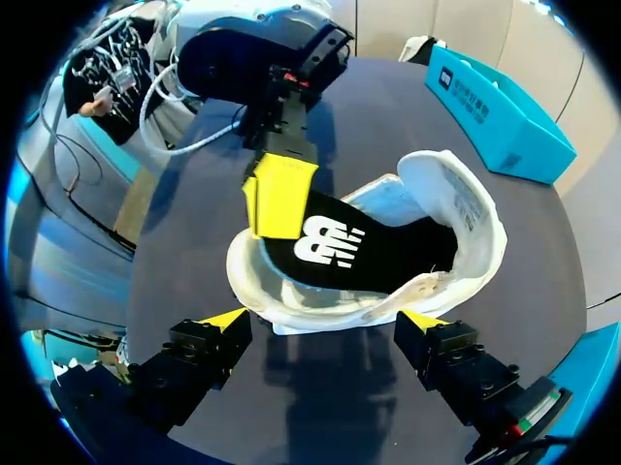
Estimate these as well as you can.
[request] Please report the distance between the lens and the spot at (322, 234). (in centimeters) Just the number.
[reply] 12.5
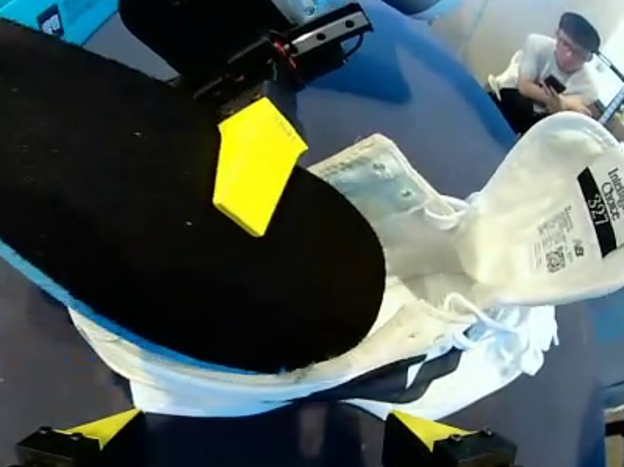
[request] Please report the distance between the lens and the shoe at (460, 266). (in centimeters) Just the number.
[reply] 15.0
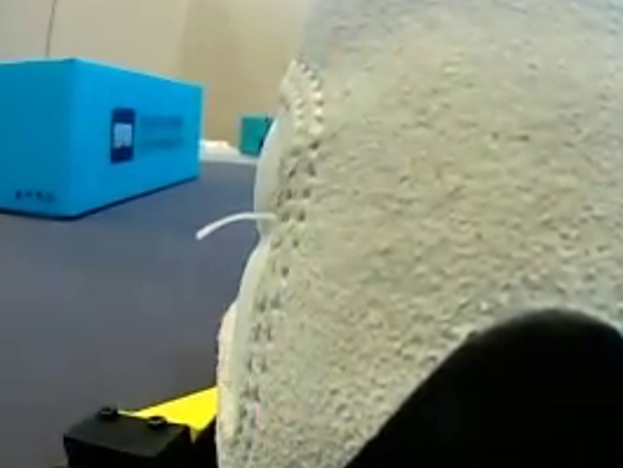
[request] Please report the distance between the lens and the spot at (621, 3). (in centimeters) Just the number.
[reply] 5.9
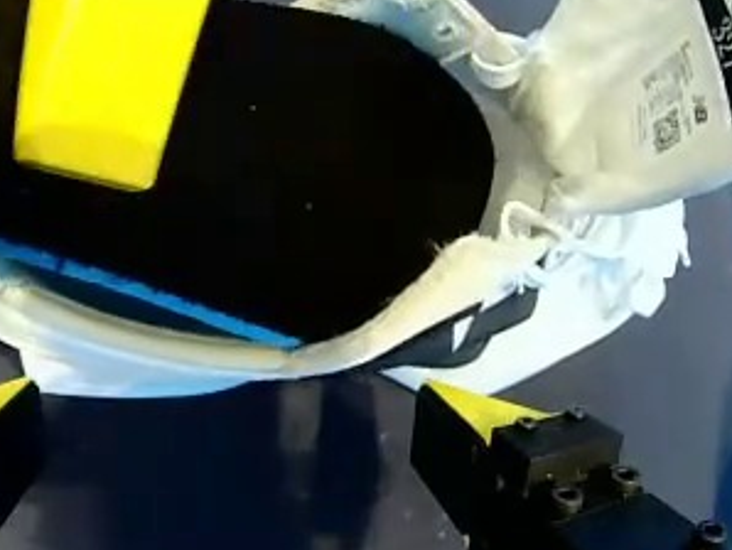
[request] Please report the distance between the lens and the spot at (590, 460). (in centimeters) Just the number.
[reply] 8.0
